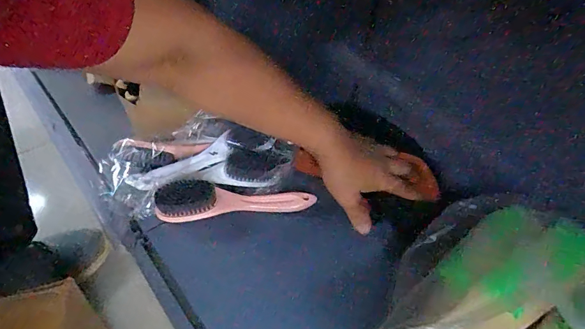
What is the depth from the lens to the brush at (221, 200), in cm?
46.1
